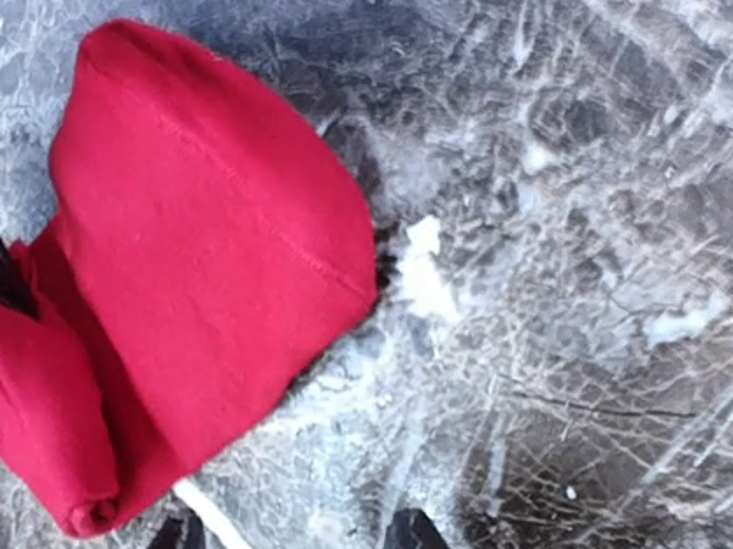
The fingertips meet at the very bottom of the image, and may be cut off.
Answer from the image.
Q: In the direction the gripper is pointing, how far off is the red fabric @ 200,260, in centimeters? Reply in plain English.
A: Projected onto the approach axis, the distance from the fingertips to the red fabric @ 200,260 comes to 5.6 centimeters.
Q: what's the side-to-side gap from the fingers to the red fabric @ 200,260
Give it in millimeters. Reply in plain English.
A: The lateral move that lines the hand up with the red fabric @ 200,260 is 20 millimeters left.
